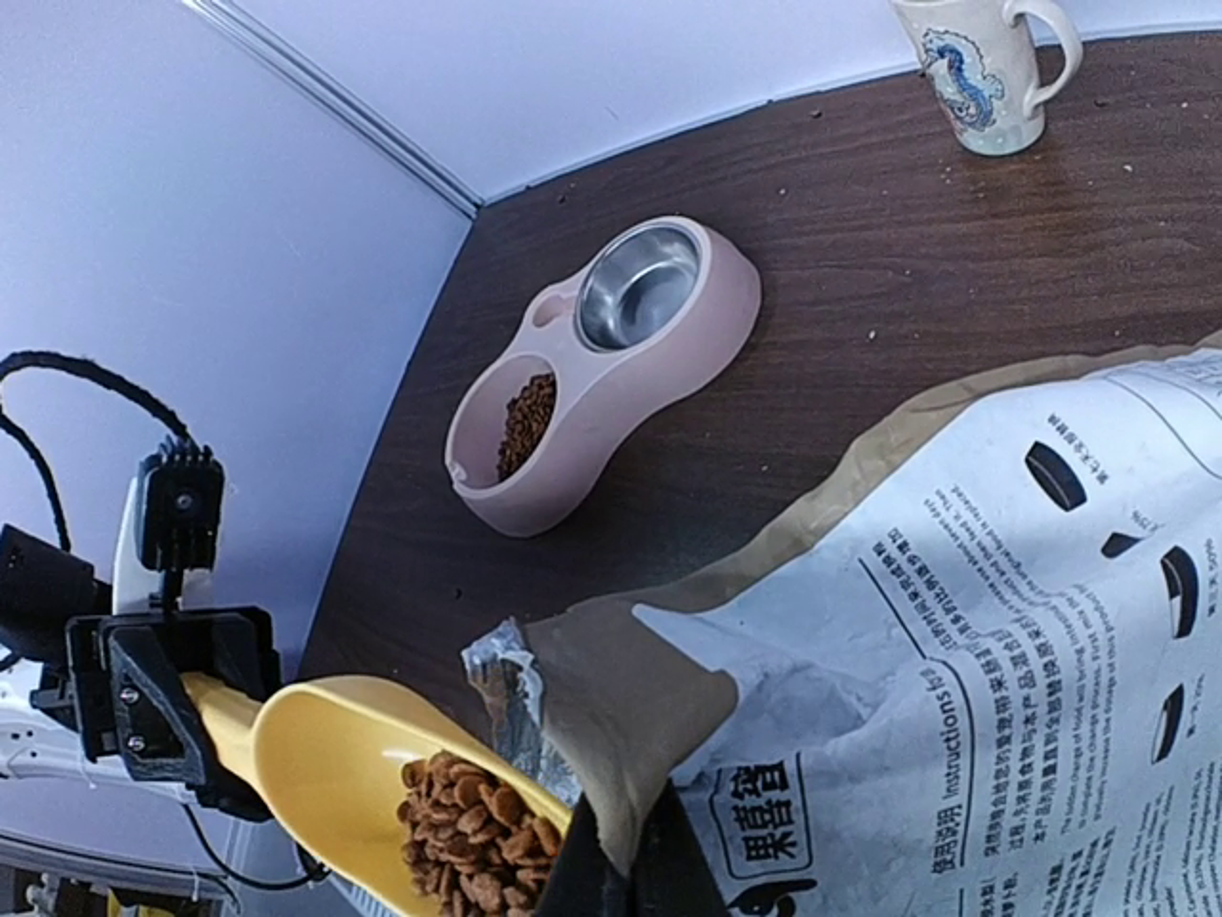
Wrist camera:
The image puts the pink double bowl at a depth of 455 millimetres.
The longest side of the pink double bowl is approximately 289 millimetres.
